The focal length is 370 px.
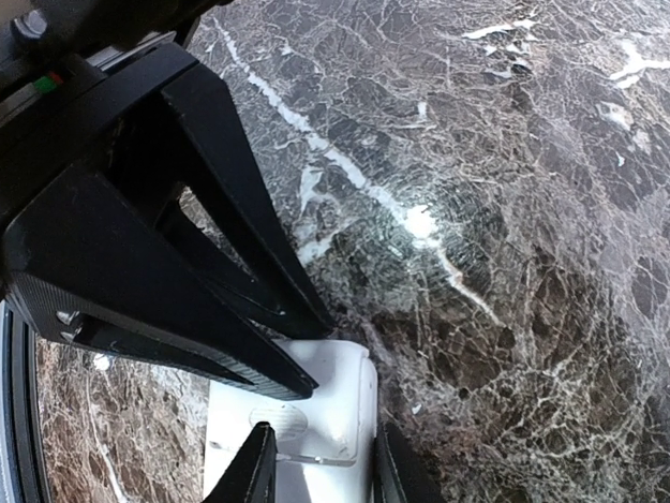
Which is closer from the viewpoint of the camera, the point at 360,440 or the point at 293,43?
the point at 360,440

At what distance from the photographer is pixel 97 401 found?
14.3cm

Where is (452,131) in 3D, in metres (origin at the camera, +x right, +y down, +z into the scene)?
(0.045, -0.046, 0.131)

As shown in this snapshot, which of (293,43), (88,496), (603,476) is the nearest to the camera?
(603,476)

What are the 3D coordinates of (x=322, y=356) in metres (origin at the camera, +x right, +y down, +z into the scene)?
(-0.004, 0.030, 0.101)

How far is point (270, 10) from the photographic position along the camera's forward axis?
210mm

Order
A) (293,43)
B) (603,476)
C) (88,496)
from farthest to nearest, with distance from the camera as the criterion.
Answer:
(293,43) → (88,496) → (603,476)

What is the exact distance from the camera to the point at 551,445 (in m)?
0.08

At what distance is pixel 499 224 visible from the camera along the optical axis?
114 millimetres

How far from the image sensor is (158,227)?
0.11m

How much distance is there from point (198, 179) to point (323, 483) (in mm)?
85

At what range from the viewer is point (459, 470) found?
3.58 inches

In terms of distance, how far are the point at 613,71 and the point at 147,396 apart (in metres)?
0.25

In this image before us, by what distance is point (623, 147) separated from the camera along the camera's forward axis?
0.11m

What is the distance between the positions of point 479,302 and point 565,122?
8.0 cm

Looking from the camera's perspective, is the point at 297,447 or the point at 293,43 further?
the point at 293,43

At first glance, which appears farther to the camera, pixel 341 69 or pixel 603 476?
pixel 341 69

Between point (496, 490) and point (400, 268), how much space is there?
0.08 meters

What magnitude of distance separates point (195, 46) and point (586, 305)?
0.907ft

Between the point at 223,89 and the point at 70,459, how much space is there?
0.19 meters

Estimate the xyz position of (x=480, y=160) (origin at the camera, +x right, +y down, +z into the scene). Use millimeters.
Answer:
(53, -33, 124)

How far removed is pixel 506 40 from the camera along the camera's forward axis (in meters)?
0.14

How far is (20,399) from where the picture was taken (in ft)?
0.54
